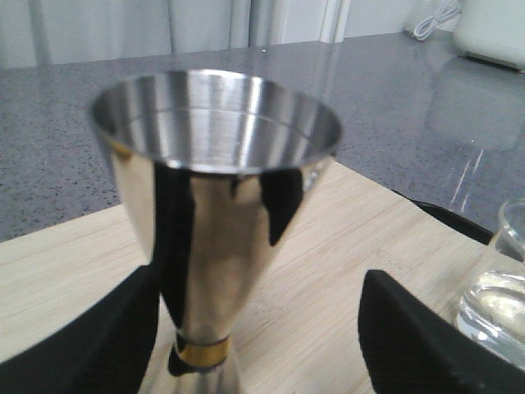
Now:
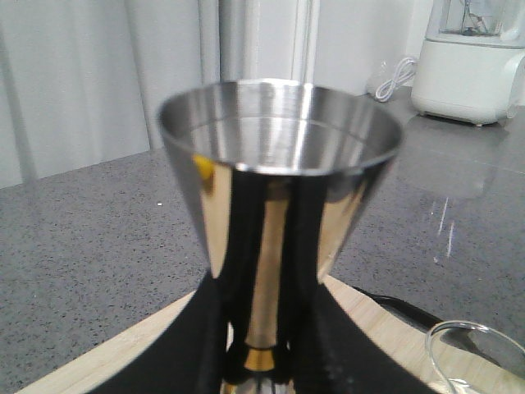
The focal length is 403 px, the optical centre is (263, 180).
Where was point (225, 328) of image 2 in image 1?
on the gripper
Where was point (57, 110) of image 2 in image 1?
out of view
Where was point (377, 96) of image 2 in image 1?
[415, 34]
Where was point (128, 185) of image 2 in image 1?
hidden
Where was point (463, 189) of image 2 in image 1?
[507, 124]
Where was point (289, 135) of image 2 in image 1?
moved
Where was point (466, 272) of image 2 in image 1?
[509, 196]
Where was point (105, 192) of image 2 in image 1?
hidden
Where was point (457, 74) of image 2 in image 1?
[509, 11]
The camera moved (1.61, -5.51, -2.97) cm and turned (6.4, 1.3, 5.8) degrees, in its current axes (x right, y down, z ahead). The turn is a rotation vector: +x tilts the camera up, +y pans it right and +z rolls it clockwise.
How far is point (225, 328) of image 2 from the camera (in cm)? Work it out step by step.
Match in image 1: it moves with the camera, so can't triangulate
Depth by eye ≈ 8.1 cm
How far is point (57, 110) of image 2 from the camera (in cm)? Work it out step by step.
Match in image 1: out of view, so can't triangulate
Depth by eye ≈ 54.2 cm
